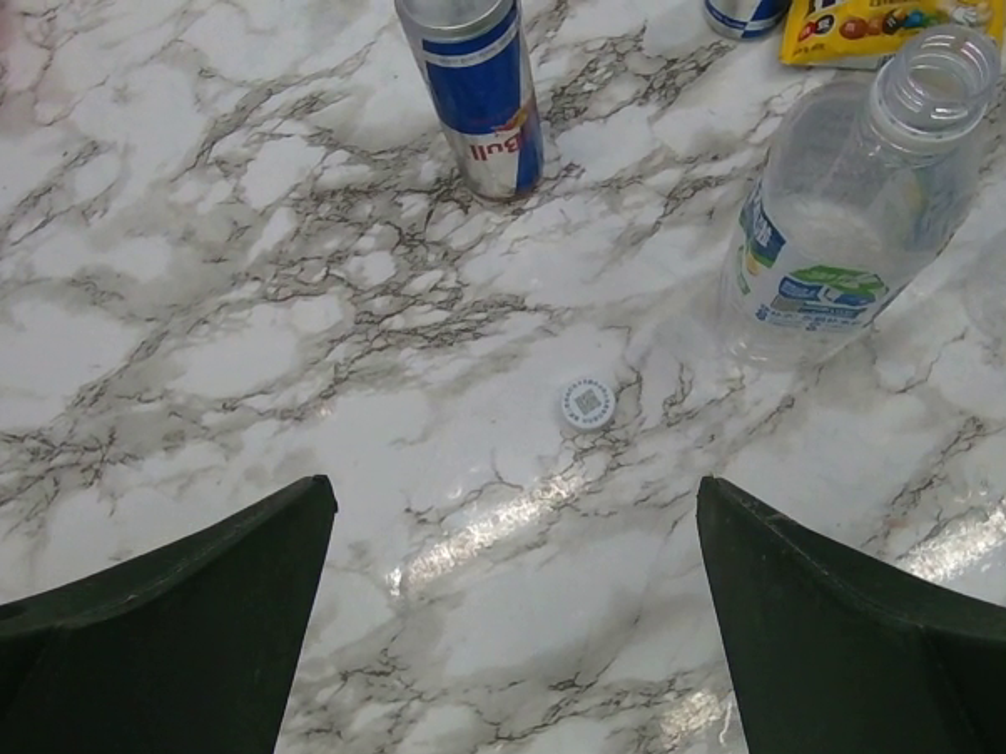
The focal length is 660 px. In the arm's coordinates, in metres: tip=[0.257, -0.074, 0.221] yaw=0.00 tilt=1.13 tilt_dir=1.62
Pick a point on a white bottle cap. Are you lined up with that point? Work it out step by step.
White bottle cap: pixel (589, 400)
Going straight down, the gripper lands at: (567, 542)
Error right in the image ≈ 0.013 m
Error up in the image ≈ 0.077 m
Image right, in the arm's axes = (cos(yaw), sin(yaw)) = (cos(0.00), sin(0.00)) = (1.000, 0.000)
Image up, in the arm's axes = (-sin(yaw), cos(yaw)) = (0.000, 1.000)
Move = error right × image right + error up × image up = 0.013 × (1.000, 0.000) + 0.077 × (0.000, 1.000) = (0.013, 0.077) m
New position = tip + move = (0.257, -0.074) + (0.013, 0.077) = (0.270, 0.003) m
Distance to move = √(0.013² + 0.077²) = 0.078 m
Lined up (within 0.02 m)? 0.078 ≥ 0.02, so no
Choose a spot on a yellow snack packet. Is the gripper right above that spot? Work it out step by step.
Yellow snack packet: pixel (829, 32)
Going straight down, the gripper lands at: (567, 542)
Error right in the image ≈ 0.155 m
Error up in the image ≈ 0.281 m
Image right, in the arm's axes = (cos(yaw), sin(yaw)) = (cos(0.00), sin(0.00)) = (1.000, 0.000)
Image up, in the arm's axes = (-sin(yaw), cos(yaw)) = (0.000, 1.000)
Move = error right × image right + error up × image up = 0.155 × (1.000, 0.000) + 0.281 × (0.000, 1.000) = (0.155, 0.281) m
New position = tip + move = (0.257, -0.074) + (0.155, 0.281) = (0.412, 0.207) m
Distance to move = √(0.155² + 0.281²) = 0.321 m
Lined up (within 0.02 m)? 0.321 ≥ 0.02, so no
